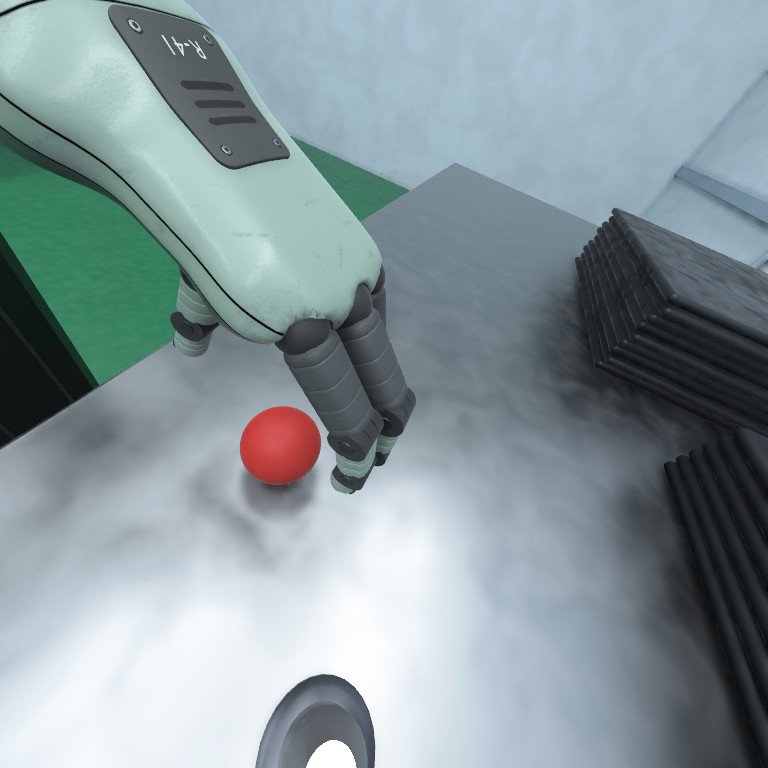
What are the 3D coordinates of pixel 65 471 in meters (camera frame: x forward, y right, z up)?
(0.242, -0.253, -0.069)

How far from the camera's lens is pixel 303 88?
3574 mm

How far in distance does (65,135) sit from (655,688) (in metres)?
0.477

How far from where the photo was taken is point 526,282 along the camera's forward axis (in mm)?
744

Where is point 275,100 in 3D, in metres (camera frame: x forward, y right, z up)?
(3.756, -1.339, 3.499)

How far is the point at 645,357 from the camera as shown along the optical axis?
52.3cm

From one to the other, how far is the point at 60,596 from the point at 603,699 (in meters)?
0.402

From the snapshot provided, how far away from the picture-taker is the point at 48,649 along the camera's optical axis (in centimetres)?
18.2

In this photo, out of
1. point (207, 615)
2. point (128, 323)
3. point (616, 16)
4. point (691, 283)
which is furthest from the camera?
point (616, 16)

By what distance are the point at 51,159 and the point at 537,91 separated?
13.888 ft

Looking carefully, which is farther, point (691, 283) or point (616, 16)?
point (616, 16)

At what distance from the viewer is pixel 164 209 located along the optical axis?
0.083m

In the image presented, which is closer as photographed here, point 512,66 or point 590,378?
point 590,378

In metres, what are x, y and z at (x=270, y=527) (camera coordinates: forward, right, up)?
(0.255, -0.095, -0.120)

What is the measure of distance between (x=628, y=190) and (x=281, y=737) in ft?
14.642

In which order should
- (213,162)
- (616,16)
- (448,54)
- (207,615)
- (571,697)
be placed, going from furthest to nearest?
(448,54) → (616,16) → (571,697) → (207,615) → (213,162)

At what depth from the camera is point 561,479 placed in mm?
374

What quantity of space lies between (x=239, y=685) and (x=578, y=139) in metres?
4.339

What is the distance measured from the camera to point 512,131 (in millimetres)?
3149

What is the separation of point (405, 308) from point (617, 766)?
0.524 metres

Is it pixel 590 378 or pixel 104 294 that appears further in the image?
pixel 104 294

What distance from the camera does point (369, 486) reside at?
0.302 m

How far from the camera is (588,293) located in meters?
0.765
